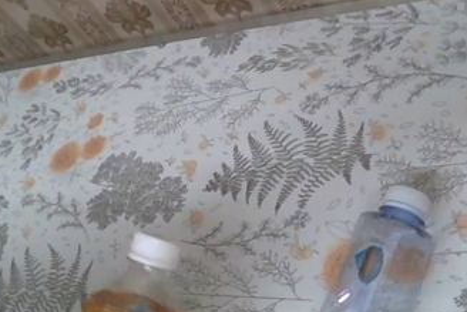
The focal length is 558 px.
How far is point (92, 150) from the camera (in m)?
0.633
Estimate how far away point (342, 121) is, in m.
0.499
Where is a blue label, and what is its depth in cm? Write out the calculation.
Position in the image: (367, 265)
Edge pixels: (369, 245), (369, 282)
Size in pixels = 282 - 245 = 37 px
True size ~ 2.5 cm
Depth = focal length * true size / size in pixels = 558 * 2.5 / 37 = 37.7 cm
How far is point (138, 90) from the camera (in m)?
0.651
